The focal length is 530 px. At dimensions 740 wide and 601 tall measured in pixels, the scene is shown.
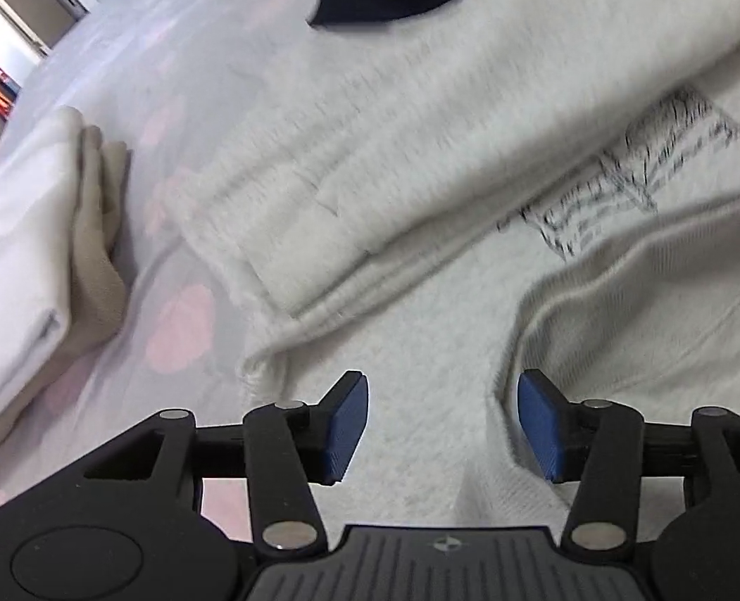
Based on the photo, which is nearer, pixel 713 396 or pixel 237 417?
pixel 713 396

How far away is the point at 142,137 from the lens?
0.556m

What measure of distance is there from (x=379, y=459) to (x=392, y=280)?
0.094 m

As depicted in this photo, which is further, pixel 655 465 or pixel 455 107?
pixel 455 107

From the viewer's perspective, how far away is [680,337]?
0.675 ft

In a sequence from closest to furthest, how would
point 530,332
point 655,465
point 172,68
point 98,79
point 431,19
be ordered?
point 655,465
point 530,332
point 431,19
point 172,68
point 98,79

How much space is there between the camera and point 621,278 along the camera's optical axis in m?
0.187

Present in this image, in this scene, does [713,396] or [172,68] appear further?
[172,68]

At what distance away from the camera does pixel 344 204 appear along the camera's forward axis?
0.290 metres

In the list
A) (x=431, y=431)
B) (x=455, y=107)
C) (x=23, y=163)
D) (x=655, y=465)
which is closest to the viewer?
(x=655, y=465)

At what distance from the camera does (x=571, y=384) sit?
20.5 centimetres

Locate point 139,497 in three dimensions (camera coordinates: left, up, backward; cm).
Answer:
(3.5, -3.0, -7.0)

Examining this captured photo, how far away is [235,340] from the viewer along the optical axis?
0.342m

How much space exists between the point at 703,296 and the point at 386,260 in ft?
0.528

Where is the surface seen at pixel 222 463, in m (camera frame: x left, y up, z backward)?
(0.030, -0.032, -0.098)

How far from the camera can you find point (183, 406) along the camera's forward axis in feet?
1.111

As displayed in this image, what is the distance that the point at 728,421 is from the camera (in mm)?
83

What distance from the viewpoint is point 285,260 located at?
0.974ft

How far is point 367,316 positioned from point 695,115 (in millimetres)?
228

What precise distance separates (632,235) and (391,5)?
0.299 m

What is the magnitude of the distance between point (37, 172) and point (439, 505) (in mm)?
489

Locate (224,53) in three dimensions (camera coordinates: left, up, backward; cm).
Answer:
(18.1, 28.5, -55.8)

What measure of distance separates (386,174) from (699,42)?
0.650 ft
